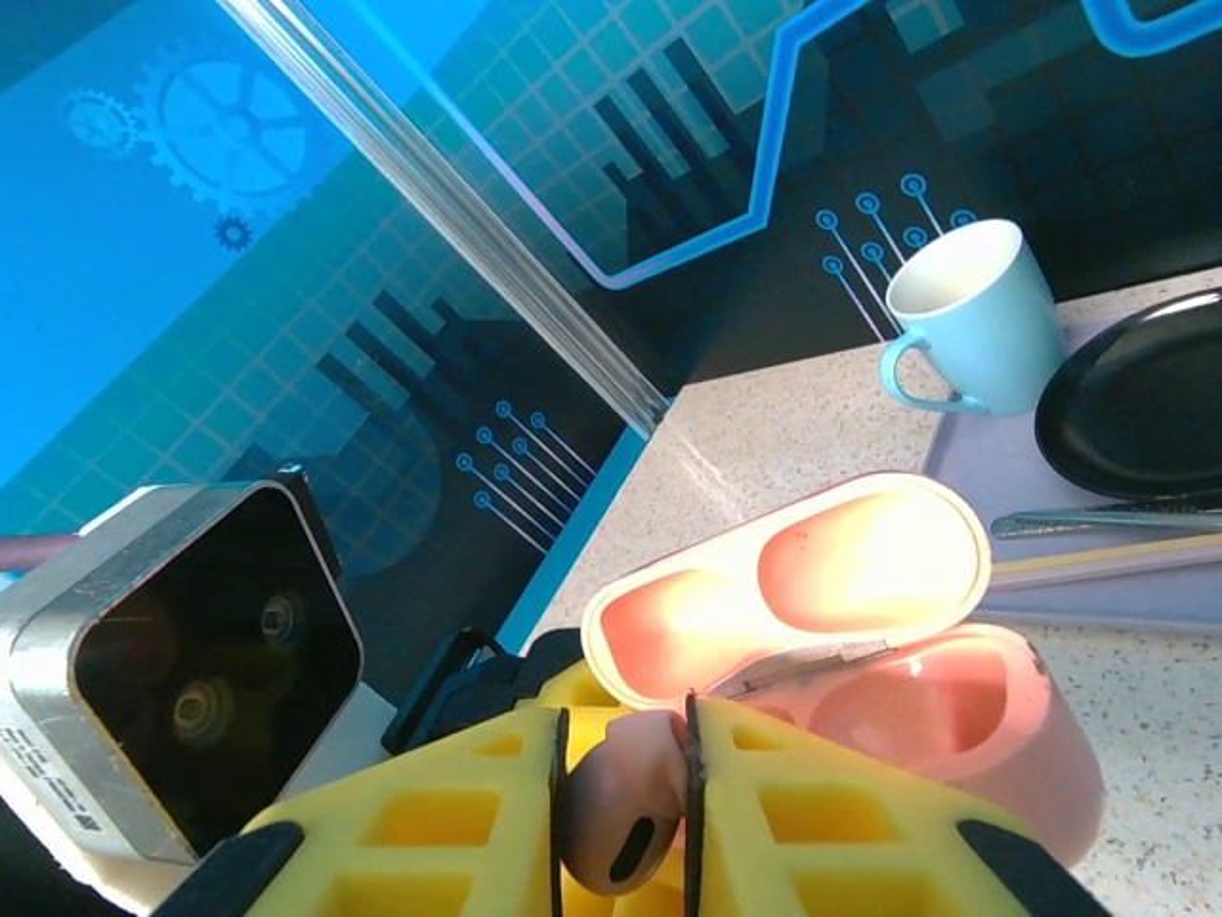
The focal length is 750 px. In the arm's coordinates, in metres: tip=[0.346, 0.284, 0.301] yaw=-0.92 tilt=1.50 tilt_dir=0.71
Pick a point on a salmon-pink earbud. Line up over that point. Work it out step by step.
Salmon-pink earbud: at (615, 812)
Spot straight below the gripper: below the picture
Gap right in the picture ≈ 0.003 m
Gap up in the picture ≈ -0.013 m (as if seen from straight overhead; perspective puts the point's pixel above the landing spot)
Picture right, in the arm's axes = (cos(yaw), sin(yaw)) = (cos(-0.92), sin(-0.92)) = (0.606, -0.796)
Picture up, in the arm's axes = (-sin(yaw), cos(yaw)) = (0.796, 0.606)
Move = gap right × picture right + gap up × picture up = 0.003 × (0.606, -0.796) + (-0.013) × (0.796, 0.606) = (-0.009, -0.010) m
New position = tip + move = (0.346, 0.284) + (-0.009, -0.010) = (0.337, 0.274) m
Distance to move = √((-0.009)² + (-0.010)²) = 0.013 m
Already lined up (within 0.02 m)? 0.013 < 0.02, so yes
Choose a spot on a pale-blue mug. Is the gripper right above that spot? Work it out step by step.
Pale-blue mug: at (974, 316)
Spot straight below the gripper: below the picture
Gap right in the picture ≈ 0.110 m
Gap up in the picture ≈ 0.347 m
Picture right, in the arm's axes = (cos(yaw), sin(yaw)) = (cos(-0.92), sin(-0.92)) = (0.606, -0.796)
Picture up, in the arm's axes = (-sin(yaw), cos(yaw)) = (0.796, 0.606)
Move = gap right × picture right + gap up × picture up = 0.110 × (0.606, -0.796) + 0.347 × (0.796, 0.606) = (0.343, 0.123) m
New position = tip + move = (0.346, 0.284) + (0.343, 0.123) = (0.689, 0.407) m
Distance to move = √(0.343² + 0.123²) = 0.364 m
Lined up (within 0.02 m)? 0.364 ≥ 0.02, so no
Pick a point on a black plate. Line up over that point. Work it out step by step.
Black plate: at (1146, 392)
Spot straight below the gripper: below the picture
Gap right in the picture ≈ 0.158 m
Gap up in the picture ≈ 0.312 m
Picture right, in the arm's axes = (cos(yaw), sin(yaw)) = (cos(-0.92), sin(-0.92)) = (0.606, -0.796)
Picture up, in the arm's axes = (-sin(yaw), cos(yaw)) = (0.796, 0.606)
Move = gap right × picture right + gap up × picture up = 0.158 × (0.606, -0.796) + 0.312 × (0.796, 0.606) = (0.344, 0.063) m
New position = tip + move = (0.346, 0.284) + (0.344, 0.063) = (0.690, 0.347) m
Distance to move = √(0.344² + 0.063²) = 0.350 m
Already lined up (within 0.02 m)? 0.350 ≥ 0.02, so no
